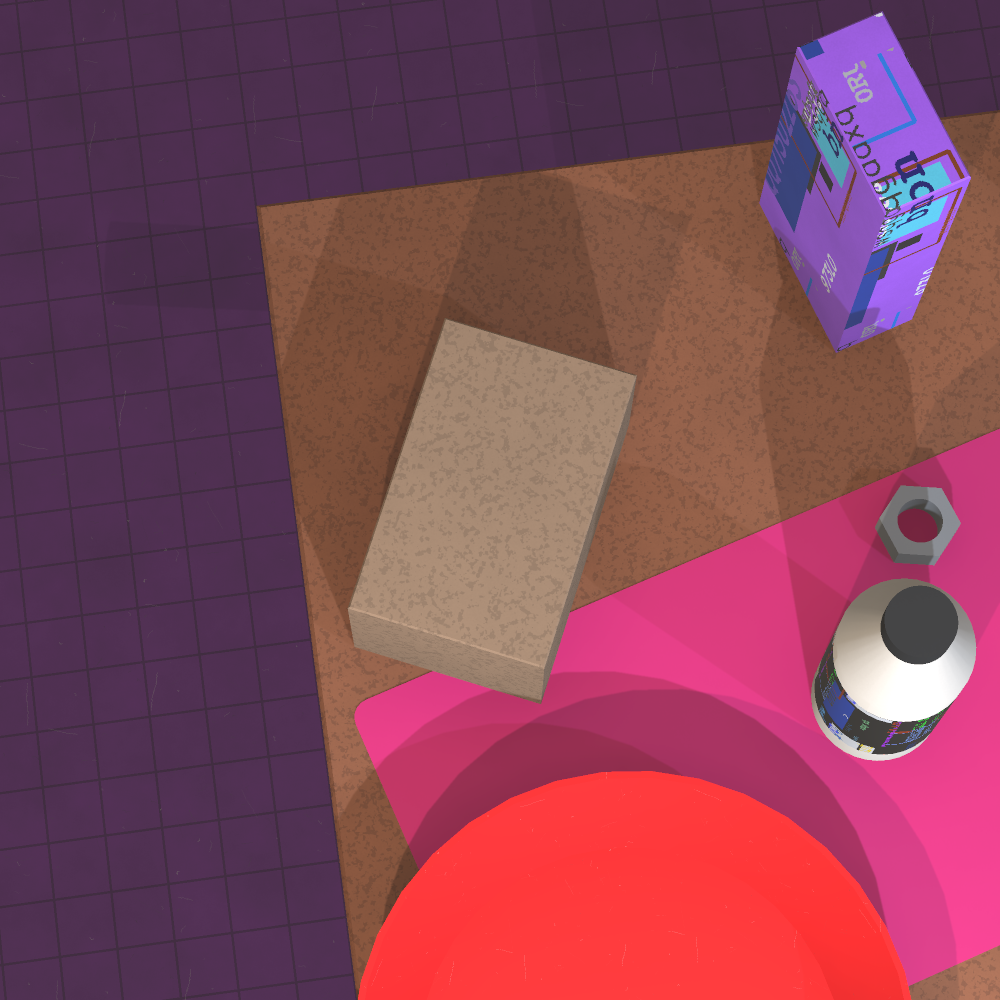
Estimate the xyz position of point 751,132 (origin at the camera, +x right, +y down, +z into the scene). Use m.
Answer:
(0.188, -0.274, 2.286)

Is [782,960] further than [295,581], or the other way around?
[295,581]

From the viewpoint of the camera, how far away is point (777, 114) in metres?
2.290

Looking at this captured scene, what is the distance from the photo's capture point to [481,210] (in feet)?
4.746

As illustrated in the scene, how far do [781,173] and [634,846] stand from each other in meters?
0.310

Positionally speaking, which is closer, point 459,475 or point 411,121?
point 459,475

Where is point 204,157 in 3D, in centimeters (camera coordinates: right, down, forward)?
(-22.0, -25.5, 227.8)

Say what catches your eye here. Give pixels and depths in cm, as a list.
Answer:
- nut [928, 504]: 139.6 cm

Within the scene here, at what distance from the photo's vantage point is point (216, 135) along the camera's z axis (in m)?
2.283

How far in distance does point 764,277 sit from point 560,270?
9.6 centimetres

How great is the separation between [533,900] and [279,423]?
36.06 inches

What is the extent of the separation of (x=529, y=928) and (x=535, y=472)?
0.202m

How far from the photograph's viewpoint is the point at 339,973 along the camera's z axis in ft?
6.946

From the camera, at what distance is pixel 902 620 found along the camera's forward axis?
4.073 feet

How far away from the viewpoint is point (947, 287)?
1.438m

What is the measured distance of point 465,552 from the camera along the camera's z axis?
1322 mm

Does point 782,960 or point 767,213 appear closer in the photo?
point 782,960

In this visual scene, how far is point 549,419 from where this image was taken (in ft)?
4.392
